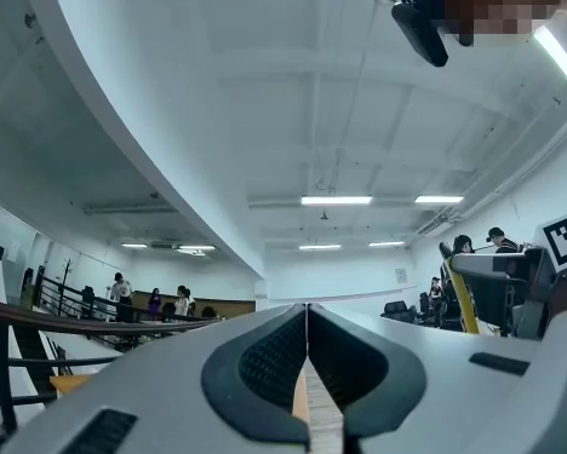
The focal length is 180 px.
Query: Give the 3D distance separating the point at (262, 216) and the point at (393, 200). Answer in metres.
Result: 3.56 meters
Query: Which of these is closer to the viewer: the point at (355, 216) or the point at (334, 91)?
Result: The point at (334, 91)
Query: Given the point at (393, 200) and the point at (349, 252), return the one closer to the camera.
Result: The point at (393, 200)
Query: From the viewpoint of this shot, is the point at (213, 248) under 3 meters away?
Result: No
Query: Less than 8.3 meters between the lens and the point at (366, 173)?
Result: Yes
